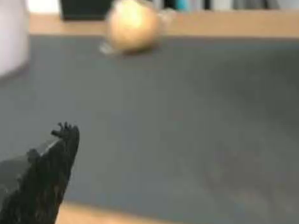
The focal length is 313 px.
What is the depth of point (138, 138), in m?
0.287
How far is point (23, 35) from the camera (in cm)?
45.3
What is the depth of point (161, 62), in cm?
45.3
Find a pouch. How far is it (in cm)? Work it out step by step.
Location: (132, 26)
Endpoints: (105, 22), (163, 31)
Size in the image = √((163 - 105)² + (31 - 22)²) = 59 px
True size ≈ 9.3 cm
Distance = focal length × true size / size in the image = 313 × 9.3 / 59 = 49.3 cm
